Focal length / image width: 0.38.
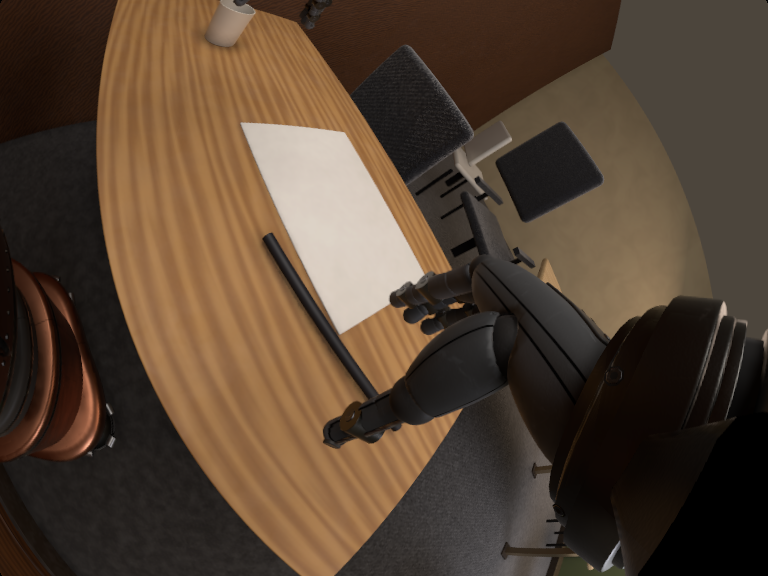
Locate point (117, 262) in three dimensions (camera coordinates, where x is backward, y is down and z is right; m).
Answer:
(-0.195, -0.025, -0.259)

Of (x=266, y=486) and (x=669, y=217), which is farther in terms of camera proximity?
(x=669, y=217)

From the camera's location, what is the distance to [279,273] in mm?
333

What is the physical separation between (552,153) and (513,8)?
1.26 m

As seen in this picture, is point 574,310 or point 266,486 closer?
point 574,310

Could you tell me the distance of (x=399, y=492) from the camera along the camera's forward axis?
324mm

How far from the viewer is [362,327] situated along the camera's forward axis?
1.297 ft

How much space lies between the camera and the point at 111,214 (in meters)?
0.20

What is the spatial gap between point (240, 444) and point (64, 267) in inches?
41.70

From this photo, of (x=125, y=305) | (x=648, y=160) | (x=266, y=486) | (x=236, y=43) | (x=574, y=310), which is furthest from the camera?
(x=648, y=160)

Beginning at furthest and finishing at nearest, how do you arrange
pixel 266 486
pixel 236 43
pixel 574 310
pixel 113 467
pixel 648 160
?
pixel 648 160 > pixel 113 467 > pixel 236 43 > pixel 266 486 > pixel 574 310

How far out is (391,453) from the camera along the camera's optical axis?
1.127 feet

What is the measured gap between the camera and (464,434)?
173.8cm

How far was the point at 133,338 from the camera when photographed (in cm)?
18.9

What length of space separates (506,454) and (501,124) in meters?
2.96

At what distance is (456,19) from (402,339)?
2083 millimetres

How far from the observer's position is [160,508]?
53.3 centimetres

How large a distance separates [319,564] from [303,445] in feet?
0.49

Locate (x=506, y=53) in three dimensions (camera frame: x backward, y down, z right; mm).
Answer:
(-1818, -2105, 1100)

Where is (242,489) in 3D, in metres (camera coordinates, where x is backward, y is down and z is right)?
(-0.205, 0.192, -0.135)

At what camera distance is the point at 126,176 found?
21.7 cm

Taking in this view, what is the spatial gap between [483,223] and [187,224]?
1798 millimetres

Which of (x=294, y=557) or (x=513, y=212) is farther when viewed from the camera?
(x=513, y=212)
